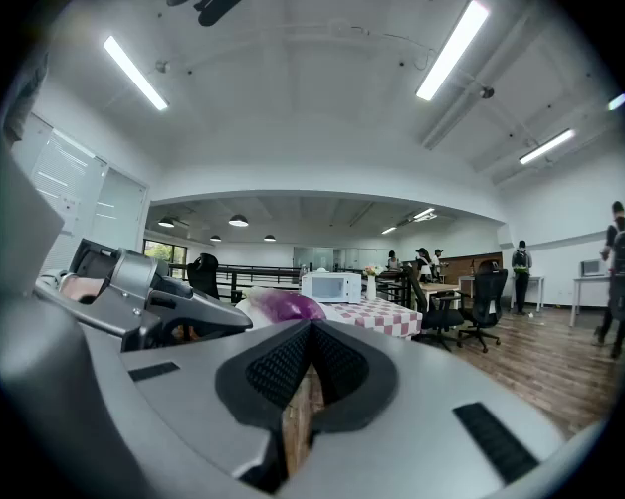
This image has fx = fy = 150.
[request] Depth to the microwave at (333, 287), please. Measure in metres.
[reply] 1.28 m
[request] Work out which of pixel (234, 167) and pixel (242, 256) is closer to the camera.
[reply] pixel (234, 167)
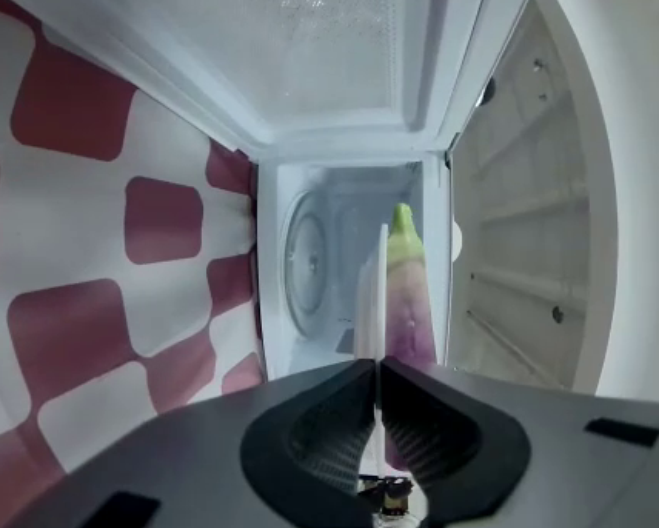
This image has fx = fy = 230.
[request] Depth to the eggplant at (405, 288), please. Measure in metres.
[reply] 0.12 m
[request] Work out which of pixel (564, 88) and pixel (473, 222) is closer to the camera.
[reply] pixel (564, 88)
